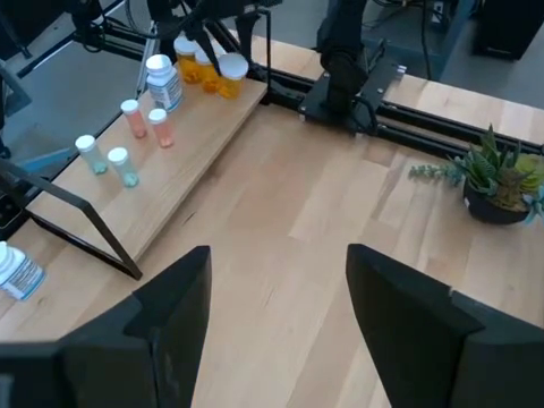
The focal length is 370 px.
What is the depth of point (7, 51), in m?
2.22
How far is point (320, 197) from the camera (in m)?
0.57
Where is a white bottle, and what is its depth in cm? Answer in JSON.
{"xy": [9, 271], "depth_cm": 45.5}
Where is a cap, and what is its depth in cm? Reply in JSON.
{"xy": [231, 61], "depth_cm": 57.2}
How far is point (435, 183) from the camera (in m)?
0.57
